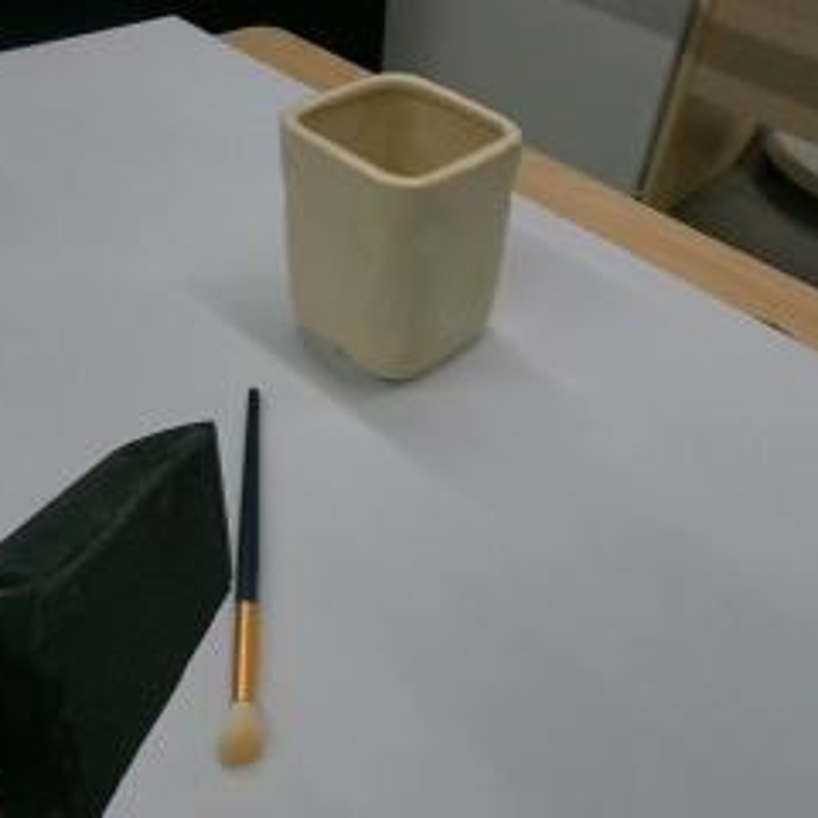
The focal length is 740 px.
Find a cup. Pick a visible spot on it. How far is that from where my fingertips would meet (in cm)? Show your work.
Where the fingertips would meet: pixel (537, 451), depth ~ 11.2 cm
Cup: pixel (400, 223), depth ~ 28.0 cm
Ahead = object depth - fingertip depth = 28.0 - 11.2 = 16.8 cm
Right of the fingertips ~ -3.8 cm
Down from the fingertips ~ -7.6 cm
Total distance = sqrt(ahead**2 + right**2 + down**2) = sqrt(16.8**2 + (-3.8)**2 + (-7.6)**2) = 18.8 cm
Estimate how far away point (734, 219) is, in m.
1.780
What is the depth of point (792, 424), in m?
0.364
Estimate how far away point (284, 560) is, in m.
0.276
